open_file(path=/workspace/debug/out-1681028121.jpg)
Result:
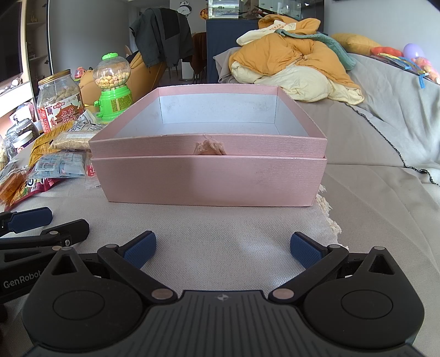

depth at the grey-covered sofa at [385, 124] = 60.2 cm.
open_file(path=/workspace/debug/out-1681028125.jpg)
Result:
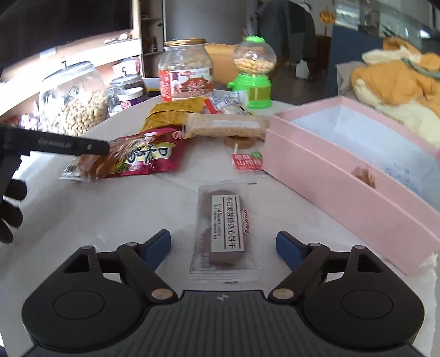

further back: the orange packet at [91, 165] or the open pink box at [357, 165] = The orange packet.
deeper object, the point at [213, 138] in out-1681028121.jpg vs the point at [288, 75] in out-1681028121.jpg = The point at [288, 75] in out-1681028121.jpg.
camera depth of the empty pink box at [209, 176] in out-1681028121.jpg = 15.9 cm.
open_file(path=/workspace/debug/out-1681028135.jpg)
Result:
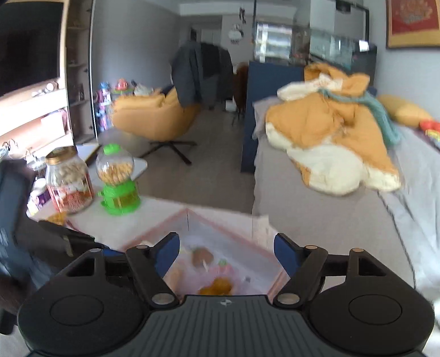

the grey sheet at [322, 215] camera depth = 57.0 cm.
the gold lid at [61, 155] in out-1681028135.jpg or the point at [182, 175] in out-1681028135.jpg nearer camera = The gold lid at [61, 155] in out-1681028135.jpg.
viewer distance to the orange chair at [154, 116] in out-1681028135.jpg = 151.7 cm.
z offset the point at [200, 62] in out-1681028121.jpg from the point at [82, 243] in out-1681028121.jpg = 220.2 cm.
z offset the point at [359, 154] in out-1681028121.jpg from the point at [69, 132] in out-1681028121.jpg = 21.2 cm.
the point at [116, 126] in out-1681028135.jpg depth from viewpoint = 166.6 cm.
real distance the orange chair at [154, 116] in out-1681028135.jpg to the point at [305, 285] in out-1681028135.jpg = 163.0 cm.
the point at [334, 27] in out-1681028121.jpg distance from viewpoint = 105.6 cm.
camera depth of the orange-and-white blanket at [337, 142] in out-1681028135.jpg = 73.3 cm.
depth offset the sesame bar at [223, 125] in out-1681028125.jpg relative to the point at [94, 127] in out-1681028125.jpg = -9.0 cm.
